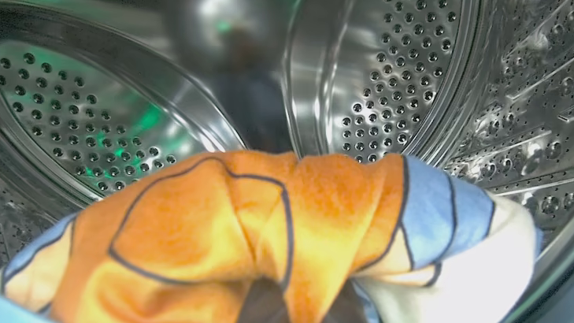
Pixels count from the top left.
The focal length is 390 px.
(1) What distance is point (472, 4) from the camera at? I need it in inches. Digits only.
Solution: 14.3
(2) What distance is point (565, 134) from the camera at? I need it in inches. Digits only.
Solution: 10.9
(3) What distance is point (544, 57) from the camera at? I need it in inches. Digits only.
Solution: 11.9
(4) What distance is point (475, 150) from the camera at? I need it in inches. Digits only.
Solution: 14.6
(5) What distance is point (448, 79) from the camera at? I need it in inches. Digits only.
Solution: 15.4
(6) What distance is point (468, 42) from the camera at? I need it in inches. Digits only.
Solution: 14.8
